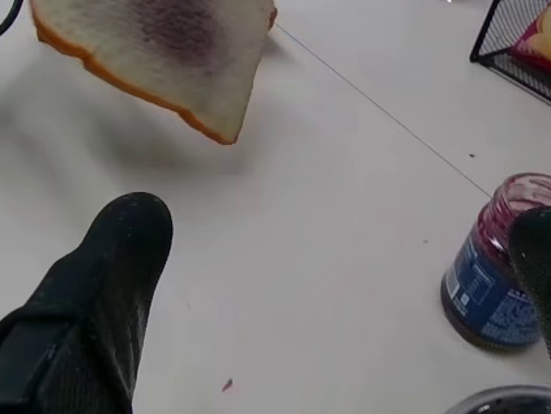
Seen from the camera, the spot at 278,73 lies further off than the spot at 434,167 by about 7.0 centimetres.
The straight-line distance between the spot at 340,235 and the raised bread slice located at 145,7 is 18.1 centimetres.
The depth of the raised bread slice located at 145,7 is 30.2 centimetres.
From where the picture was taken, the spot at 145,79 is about 30.0 centimetres away.
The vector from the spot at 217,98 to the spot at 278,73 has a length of 13.7 centimetres.
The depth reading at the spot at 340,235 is 32.0 centimetres.
